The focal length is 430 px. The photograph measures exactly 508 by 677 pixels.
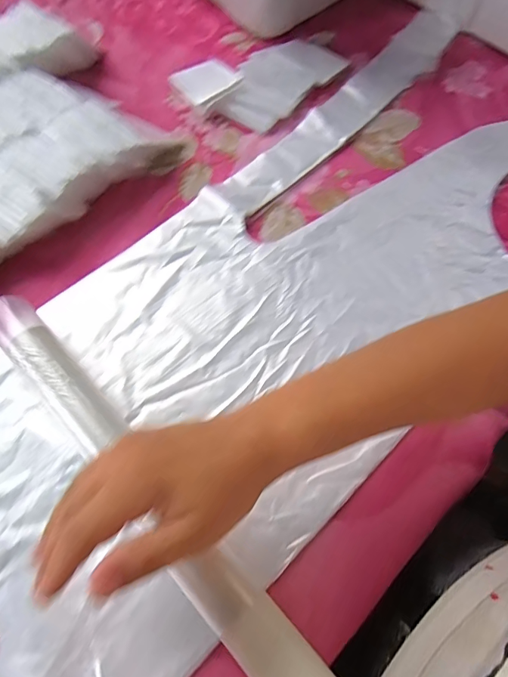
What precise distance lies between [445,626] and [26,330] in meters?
0.382

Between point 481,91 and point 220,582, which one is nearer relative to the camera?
point 220,582

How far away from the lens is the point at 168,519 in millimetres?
206

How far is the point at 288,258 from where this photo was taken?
0.426 metres

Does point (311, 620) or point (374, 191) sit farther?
point (374, 191)

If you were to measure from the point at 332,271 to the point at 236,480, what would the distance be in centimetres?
25.2

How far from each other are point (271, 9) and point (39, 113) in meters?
0.310

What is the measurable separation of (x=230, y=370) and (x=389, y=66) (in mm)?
438

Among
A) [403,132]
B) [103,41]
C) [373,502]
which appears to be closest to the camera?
[373,502]

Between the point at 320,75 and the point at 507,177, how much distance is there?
0.802 ft

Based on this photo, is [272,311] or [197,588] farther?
[272,311]

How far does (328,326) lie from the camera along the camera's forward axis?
15.55 inches

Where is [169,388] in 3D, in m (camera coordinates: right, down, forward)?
(-0.072, 0.043, 0.371)

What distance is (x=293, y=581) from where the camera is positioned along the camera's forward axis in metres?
0.305

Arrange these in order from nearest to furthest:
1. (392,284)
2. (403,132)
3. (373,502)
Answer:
(373,502) → (392,284) → (403,132)

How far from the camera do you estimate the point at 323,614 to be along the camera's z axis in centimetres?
29.5

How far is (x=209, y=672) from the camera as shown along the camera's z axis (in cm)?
29.4

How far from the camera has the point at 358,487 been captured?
1.108 feet

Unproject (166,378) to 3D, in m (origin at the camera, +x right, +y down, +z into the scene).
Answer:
(-0.076, 0.035, 0.375)

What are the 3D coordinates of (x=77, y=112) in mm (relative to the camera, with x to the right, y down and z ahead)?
(-180, -231, 441)

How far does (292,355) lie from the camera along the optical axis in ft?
1.260

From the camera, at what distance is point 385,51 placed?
0.533 m

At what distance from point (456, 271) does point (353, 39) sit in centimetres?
34.9
